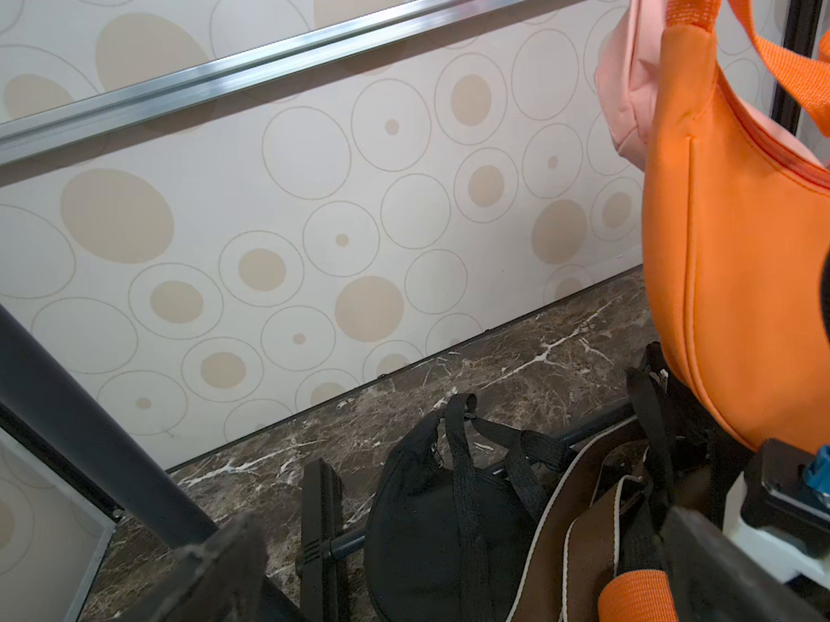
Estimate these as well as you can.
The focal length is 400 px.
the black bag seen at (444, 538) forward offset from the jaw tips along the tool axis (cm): 17.7
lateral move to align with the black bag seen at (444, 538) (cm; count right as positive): -2.0
